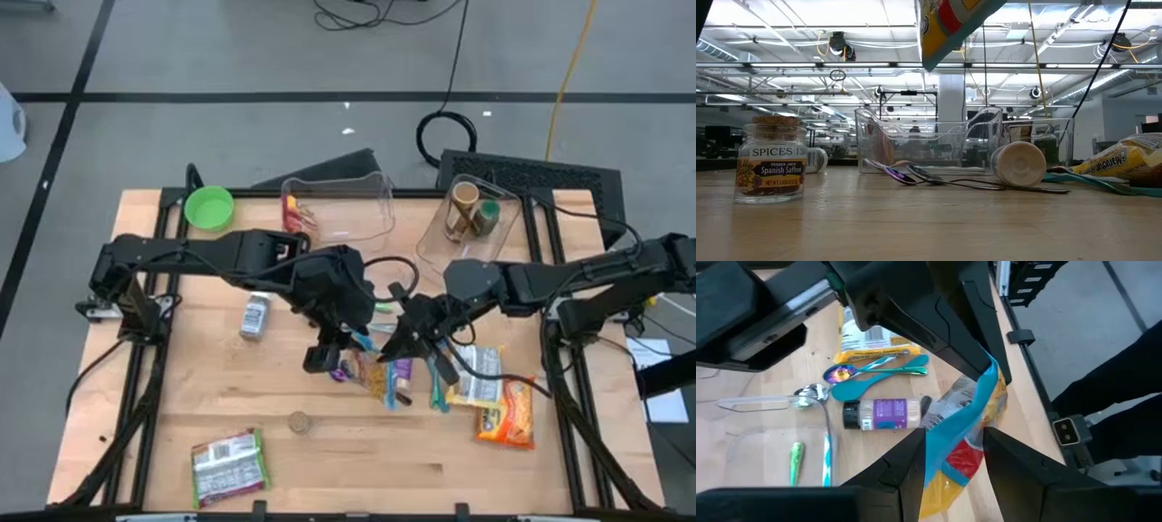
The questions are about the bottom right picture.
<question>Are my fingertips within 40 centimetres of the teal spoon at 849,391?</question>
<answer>yes</answer>
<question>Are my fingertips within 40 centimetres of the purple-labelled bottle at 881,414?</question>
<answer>yes</answer>
